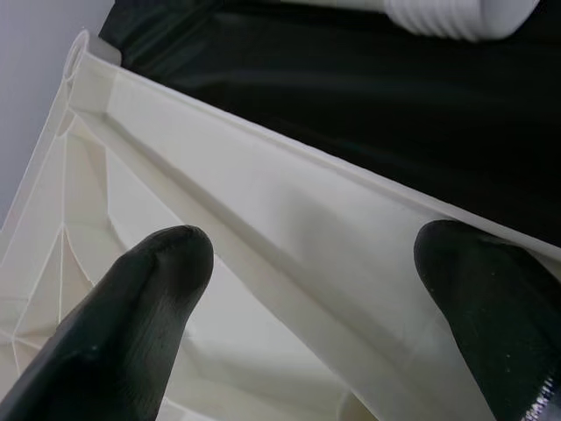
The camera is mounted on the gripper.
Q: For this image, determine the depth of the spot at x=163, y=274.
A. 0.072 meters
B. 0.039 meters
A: A
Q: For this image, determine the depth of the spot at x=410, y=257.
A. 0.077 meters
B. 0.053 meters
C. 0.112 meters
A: C
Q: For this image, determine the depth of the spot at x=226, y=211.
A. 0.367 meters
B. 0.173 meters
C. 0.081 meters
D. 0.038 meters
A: B
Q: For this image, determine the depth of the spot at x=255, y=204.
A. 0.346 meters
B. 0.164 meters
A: B
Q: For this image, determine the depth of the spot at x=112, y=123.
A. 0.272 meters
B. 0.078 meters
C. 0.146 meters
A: A
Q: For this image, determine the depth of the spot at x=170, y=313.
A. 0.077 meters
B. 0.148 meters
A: A
